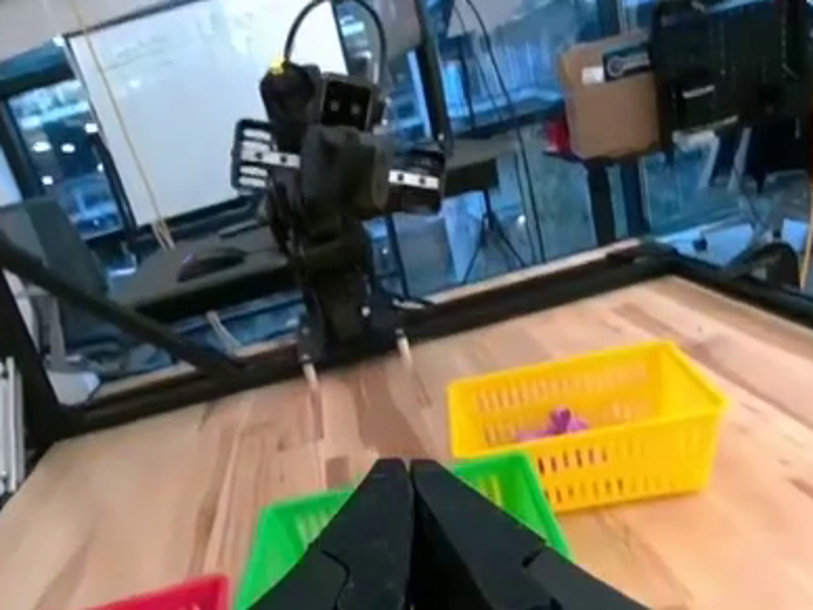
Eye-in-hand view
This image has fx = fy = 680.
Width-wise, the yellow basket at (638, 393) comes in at 16.0 cm.
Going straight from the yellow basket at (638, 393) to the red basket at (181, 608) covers 32.7 cm.
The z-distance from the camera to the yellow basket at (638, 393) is 46.4 cm.
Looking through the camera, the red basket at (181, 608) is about 34.4 cm away.
